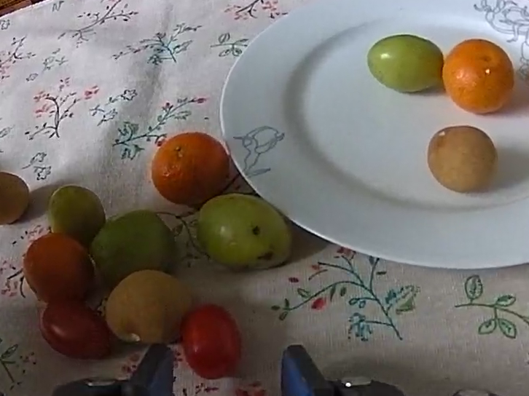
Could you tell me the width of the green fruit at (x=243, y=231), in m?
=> 0.036 meters.
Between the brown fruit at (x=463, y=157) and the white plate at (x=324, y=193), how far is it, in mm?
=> 56 millimeters.
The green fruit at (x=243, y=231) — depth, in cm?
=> 19.6 centimeters.
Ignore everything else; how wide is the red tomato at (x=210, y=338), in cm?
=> 2.1 centimeters.
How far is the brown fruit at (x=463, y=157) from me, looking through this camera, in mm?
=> 187 millimeters.
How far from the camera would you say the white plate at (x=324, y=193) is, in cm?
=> 21.1 centimeters.
